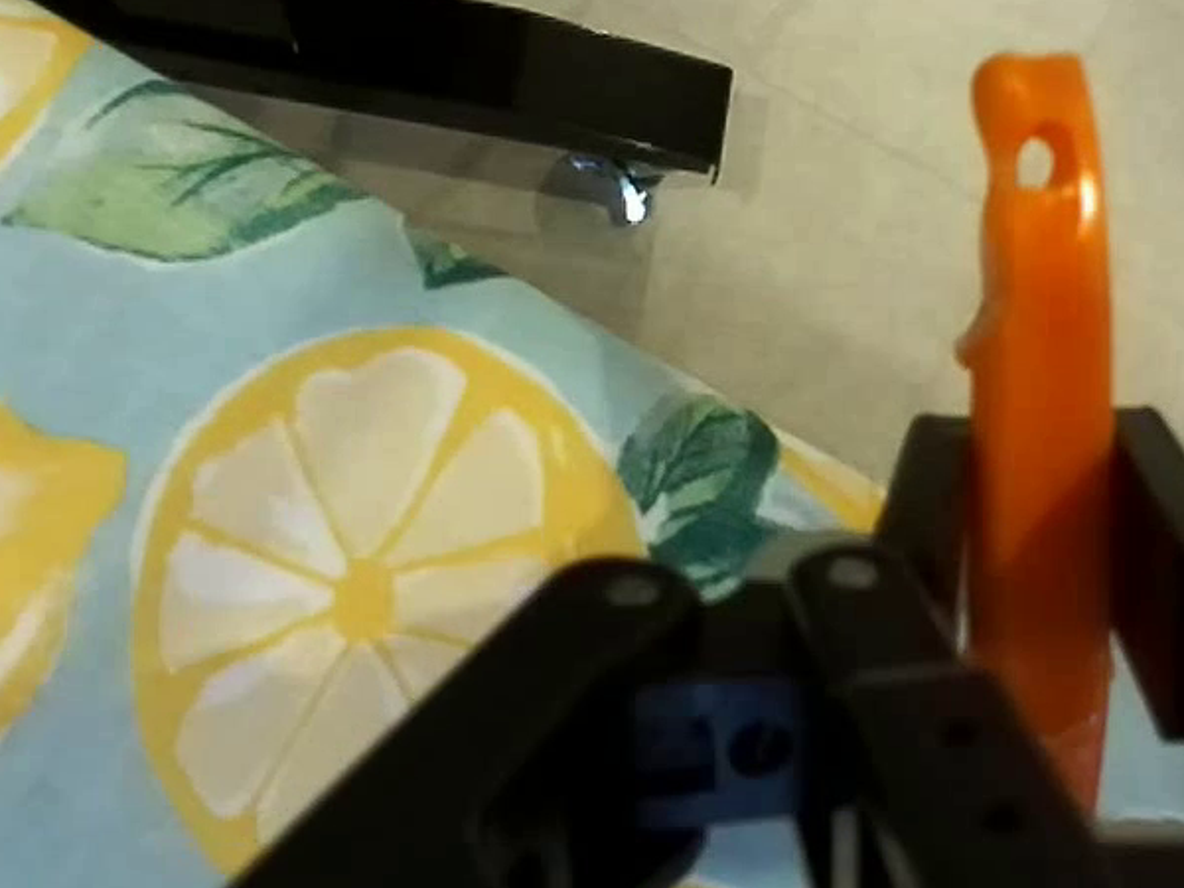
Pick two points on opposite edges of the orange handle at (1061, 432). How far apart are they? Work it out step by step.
Physical size ≈ 1.5 cm
Opposite edges: (974, 435), (1114, 431)
Apparent size = √((1114 − 974)² + (435 − 431)²) = 140 px
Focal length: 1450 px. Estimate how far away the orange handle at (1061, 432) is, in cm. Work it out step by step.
Distance = focal length × physical size ÷ apparent size = 1450 × 1.5 ÷ 140 = 15.5 cm
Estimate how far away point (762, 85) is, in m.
1.10
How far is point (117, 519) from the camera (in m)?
0.20
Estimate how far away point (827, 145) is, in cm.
109.2
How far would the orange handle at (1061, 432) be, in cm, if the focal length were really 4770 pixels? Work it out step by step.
Distance = focal length × physical size ÷ apparent size = 4770 × 1.5 ÷ 140 = 51.1 cm
